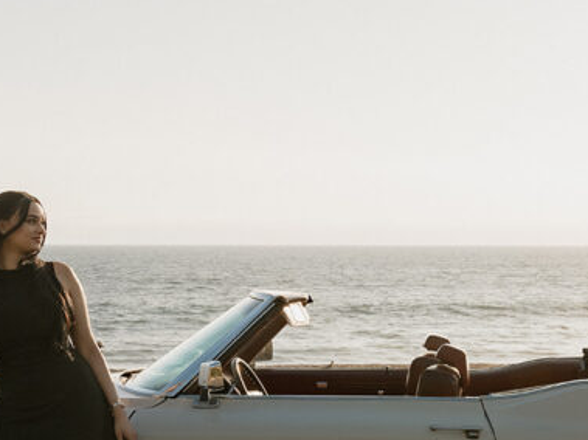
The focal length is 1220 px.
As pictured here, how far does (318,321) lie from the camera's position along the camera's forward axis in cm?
4740

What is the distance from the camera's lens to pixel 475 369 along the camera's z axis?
619cm

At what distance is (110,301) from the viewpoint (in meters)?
61.6

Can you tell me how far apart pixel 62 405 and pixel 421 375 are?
145 centimetres

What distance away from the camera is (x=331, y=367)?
242 inches

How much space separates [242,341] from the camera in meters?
4.93

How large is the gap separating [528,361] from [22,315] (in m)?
2.52

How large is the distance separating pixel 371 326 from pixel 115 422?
4105cm

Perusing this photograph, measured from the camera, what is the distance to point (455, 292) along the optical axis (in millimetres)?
74641

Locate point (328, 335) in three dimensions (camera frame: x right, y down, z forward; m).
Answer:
(1.12, 3.77, 39.53)

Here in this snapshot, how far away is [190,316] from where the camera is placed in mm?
50238

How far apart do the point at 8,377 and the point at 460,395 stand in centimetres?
174

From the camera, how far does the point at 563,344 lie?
35.7 metres

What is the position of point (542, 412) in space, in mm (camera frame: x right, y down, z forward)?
(949, 742, 4561)

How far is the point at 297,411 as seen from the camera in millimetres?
4596

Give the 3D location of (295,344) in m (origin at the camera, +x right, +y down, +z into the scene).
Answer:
(0.06, 3.49, 34.00)

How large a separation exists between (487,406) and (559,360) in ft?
3.87
